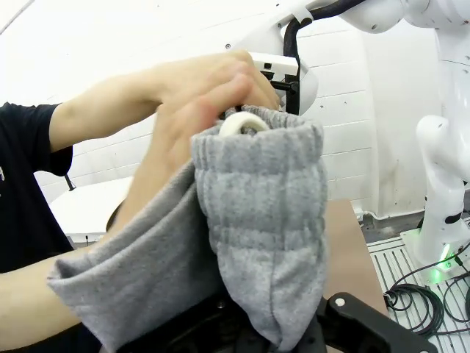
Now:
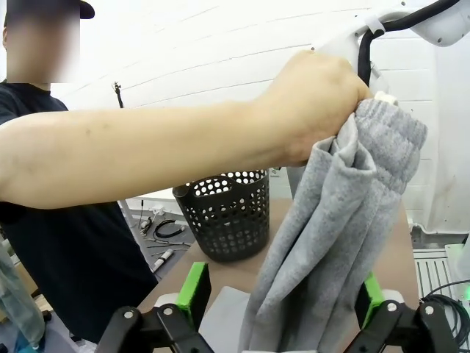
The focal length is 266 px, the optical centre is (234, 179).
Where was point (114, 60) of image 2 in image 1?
[42, 89]
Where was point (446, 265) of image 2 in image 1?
[405, 253]
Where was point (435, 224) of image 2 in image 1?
[386, 209]
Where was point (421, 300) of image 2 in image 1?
[386, 293]
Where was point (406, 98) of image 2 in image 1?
[340, 91]
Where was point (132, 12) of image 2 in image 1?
[57, 36]
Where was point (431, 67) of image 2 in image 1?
[362, 57]
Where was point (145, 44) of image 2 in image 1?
[72, 69]
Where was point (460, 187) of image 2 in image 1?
[406, 170]
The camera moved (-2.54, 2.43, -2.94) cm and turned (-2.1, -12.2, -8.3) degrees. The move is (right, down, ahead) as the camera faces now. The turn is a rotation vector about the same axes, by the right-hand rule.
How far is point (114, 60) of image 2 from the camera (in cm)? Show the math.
Same point in image 1: (42, 89)
Lens distortion: too large to triangulate
Estimated depth ~ 210.9 cm
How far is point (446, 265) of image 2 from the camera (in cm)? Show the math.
Same point in image 1: (405, 253)
Lens distortion: too large to triangulate
Estimated depth ~ 57.3 cm
